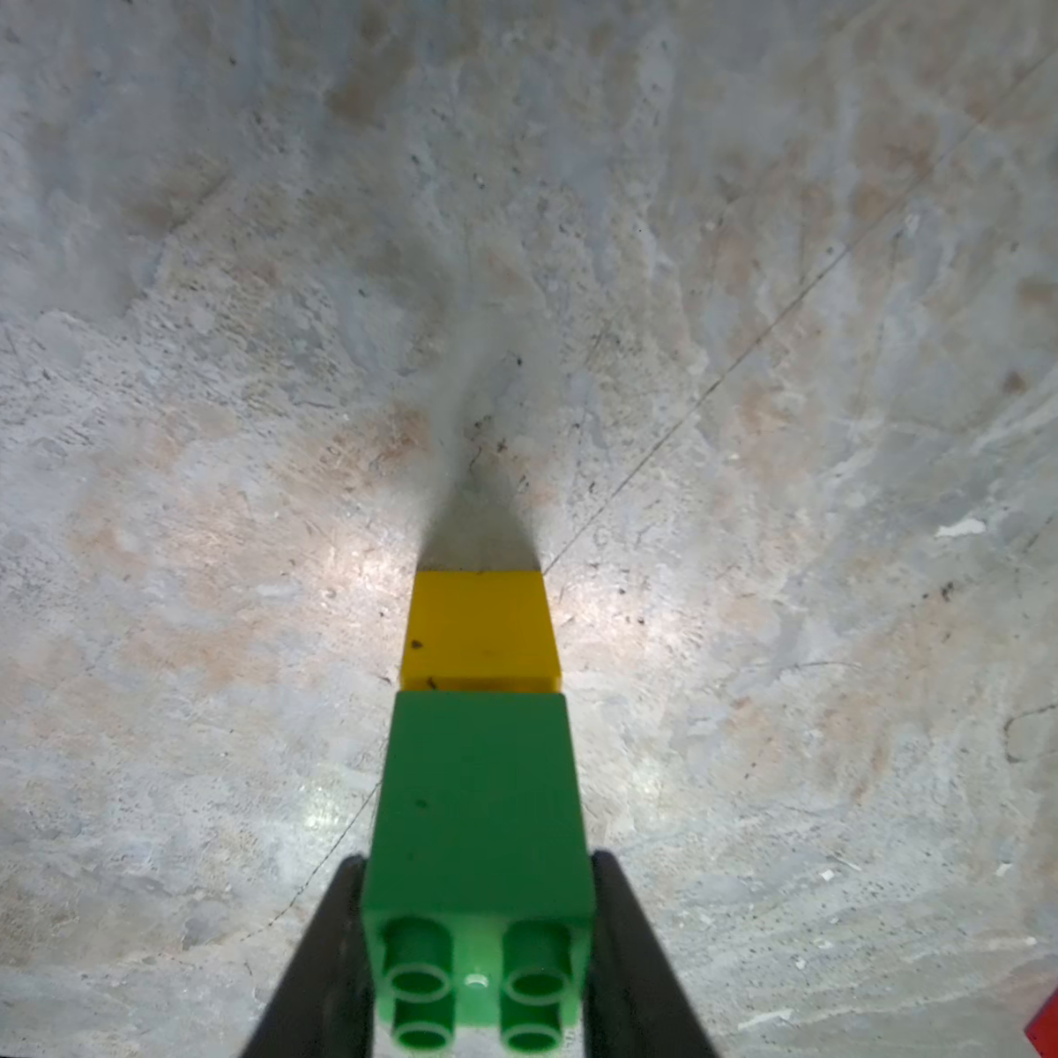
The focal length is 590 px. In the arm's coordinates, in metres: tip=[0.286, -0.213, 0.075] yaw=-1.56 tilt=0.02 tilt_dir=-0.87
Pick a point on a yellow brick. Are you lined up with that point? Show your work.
Yellow brick: at (480, 626)
Where the gripper would land: (478, 877)
Gap right in the picture ≈ 0.001 m
Gap up in the picture ≈ 0.014 m
Picture right, in the arm's axes = (cos(yaw), sin(yaw)) = (cos(-1.56), sin(-1.56)) = (0.011, -1.000)
Picture up, in the arm's axes = (-sin(yaw), cos(yaw)) = (1.000, 0.011)
Move = gap right · picture right + gap up · picture up = 0.001 · (0.011, -1.000) + 0.014 · (1.000, 0.011) = (0.014, -0.001) m
Target = tip + move = (0.286, -0.213) + (0.014, -0.001) = (0.300, -0.214) m
Length of the move = √(0.014² + (-0.001)²) = 0.014 m
Lined up (within 0.02 m)? 0.014 < 0.02, so yes
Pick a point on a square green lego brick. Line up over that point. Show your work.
Square green lego brick: at (480, 879)
Where the gripper would land: (478, 877)
Gap right in the picture ≈ 0.000 m
Gap up in the picture ≈ 0.012 m
Picture right, in the arm's axes = (cos(yaw), sin(yaw)) = (cos(-1.56), sin(-1.56)) = (0.011, -1.000)
Picture up, in the arm's axes = (-sin(yaw), cos(yaw)) = (1.000, 0.011)
Move = gap right · picture right + gap up · picture up = 0.000 · (0.011, -1.000) + 0.012 · (1.000, 0.011) = (0.012, 0.000) m
Target = tip + move = (0.286, -0.213) + (0.012, 0.000) = (0.298, -0.213) m
Length of the move = √(0.012² + 0.000²) = 0.012 m
Already lined up (within 0.02 m)? 0.012 < 0.02, so yes
